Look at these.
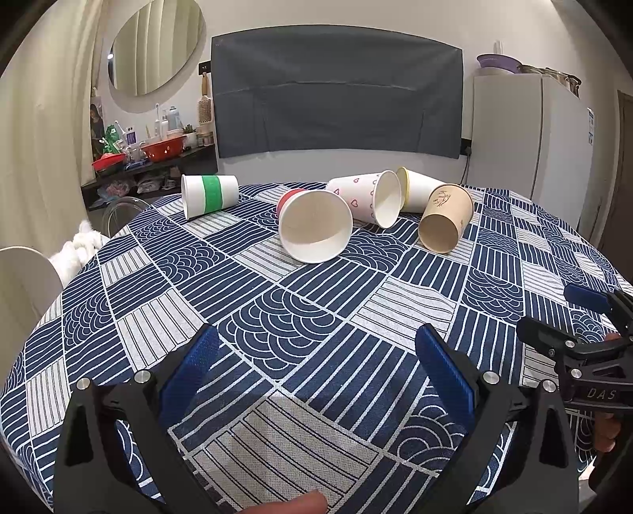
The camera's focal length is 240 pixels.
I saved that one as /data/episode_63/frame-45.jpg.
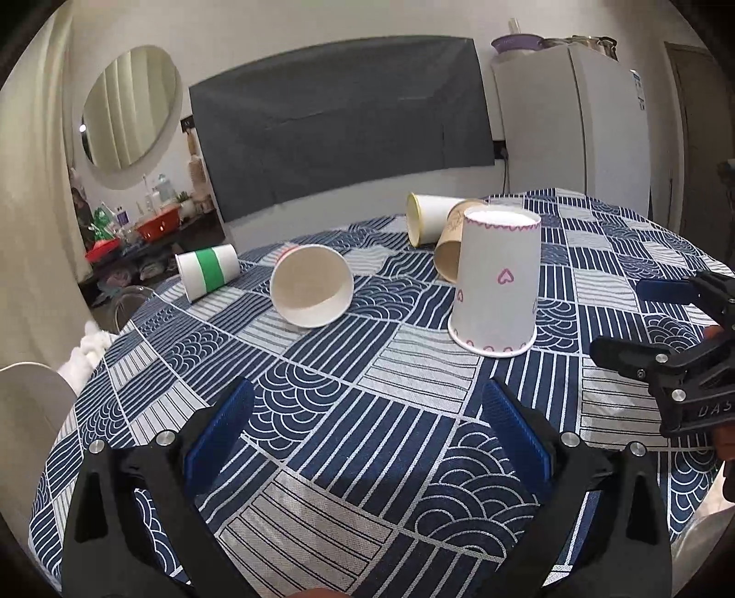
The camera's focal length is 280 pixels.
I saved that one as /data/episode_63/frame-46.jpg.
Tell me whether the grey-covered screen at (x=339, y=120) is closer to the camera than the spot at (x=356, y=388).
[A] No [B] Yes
[A] No
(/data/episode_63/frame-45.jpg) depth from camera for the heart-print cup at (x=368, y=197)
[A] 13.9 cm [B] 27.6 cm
[B] 27.6 cm
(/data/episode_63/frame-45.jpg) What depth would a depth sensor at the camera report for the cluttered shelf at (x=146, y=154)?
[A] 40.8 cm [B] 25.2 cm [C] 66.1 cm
[C] 66.1 cm
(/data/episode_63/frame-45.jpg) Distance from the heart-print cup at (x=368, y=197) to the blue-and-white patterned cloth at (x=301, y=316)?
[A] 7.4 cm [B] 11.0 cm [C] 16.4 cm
[C] 16.4 cm
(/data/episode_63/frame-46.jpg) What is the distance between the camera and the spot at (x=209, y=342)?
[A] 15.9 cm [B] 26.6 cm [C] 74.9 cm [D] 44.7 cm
[B] 26.6 cm
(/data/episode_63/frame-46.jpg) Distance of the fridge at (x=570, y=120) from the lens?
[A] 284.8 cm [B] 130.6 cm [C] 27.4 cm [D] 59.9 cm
[D] 59.9 cm
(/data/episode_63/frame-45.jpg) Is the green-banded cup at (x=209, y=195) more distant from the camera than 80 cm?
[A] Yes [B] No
[B] No
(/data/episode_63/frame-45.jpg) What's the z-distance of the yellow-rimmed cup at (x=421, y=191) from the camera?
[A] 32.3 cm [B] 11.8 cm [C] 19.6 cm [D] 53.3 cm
[A] 32.3 cm
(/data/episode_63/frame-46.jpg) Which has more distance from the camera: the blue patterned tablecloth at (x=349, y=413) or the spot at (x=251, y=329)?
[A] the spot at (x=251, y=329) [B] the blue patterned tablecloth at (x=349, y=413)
[A] the spot at (x=251, y=329)
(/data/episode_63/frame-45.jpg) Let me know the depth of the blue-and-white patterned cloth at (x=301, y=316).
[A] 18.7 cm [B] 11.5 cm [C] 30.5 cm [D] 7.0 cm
[A] 18.7 cm
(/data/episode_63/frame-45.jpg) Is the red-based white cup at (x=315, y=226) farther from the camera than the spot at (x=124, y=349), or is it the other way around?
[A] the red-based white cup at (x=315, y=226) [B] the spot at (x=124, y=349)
[A] the red-based white cup at (x=315, y=226)
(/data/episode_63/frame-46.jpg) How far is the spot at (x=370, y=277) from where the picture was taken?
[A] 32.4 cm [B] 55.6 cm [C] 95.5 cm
[A] 32.4 cm
